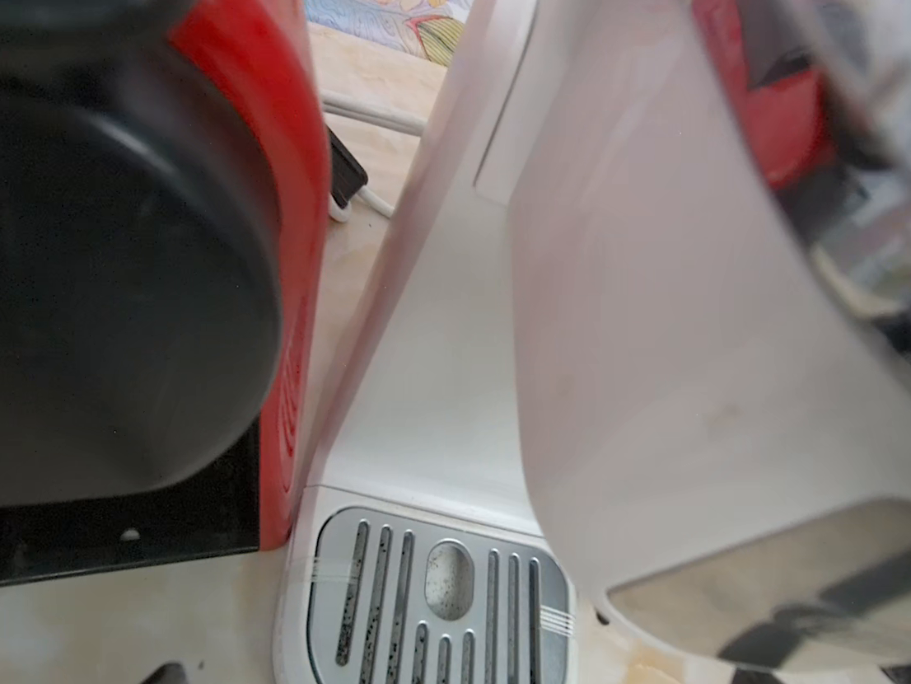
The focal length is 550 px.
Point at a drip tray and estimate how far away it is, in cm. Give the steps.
Position in the image: (440, 625)
Edge pixels: (308, 615), (567, 651)
Size in the image = sqrt((567 - 308)^2 + (651 - 615)^2) = 261 px
True size ≈ 9.9 cm
Distance = focal length * true size / size in the image = 550 * 9.9 / 261 = 20.9 cm
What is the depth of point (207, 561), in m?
0.205
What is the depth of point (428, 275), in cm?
14.8
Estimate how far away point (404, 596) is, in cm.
20.4
